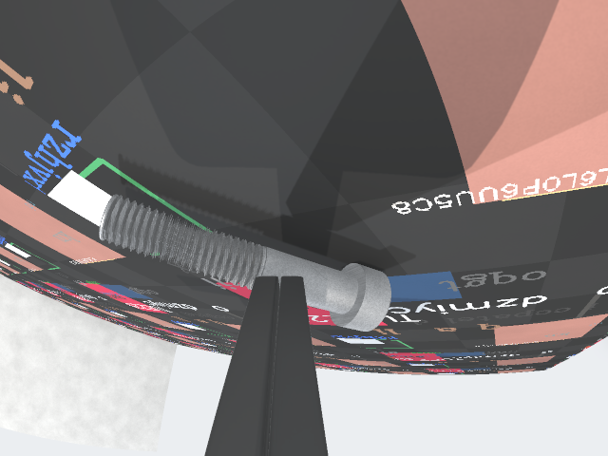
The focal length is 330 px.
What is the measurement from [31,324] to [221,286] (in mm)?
1186

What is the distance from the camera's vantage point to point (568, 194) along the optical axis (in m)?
0.064

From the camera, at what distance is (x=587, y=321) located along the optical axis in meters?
0.171

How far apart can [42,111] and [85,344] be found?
1329 millimetres

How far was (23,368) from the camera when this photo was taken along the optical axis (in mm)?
786

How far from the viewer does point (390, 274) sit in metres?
0.130

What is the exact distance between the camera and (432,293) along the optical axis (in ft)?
0.477

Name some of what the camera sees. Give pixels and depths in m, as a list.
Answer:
- bolt (245, 262): 0.102 m

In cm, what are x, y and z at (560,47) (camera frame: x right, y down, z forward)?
(4.0, -2.8, 3.5)

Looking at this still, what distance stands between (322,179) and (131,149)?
52 millimetres

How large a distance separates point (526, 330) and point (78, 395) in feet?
4.611

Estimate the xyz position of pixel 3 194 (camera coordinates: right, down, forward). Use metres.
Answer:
(-0.164, -0.018, 0.125)

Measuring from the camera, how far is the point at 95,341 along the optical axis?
3.492 feet

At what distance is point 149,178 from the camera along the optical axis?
0.091 m

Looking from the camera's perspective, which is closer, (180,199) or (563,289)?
(180,199)

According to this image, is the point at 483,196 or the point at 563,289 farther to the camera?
the point at 563,289

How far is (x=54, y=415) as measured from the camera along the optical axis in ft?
2.734

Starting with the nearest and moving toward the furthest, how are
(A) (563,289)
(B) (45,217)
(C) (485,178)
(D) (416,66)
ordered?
1. (D) (416,66)
2. (C) (485,178)
3. (A) (563,289)
4. (B) (45,217)
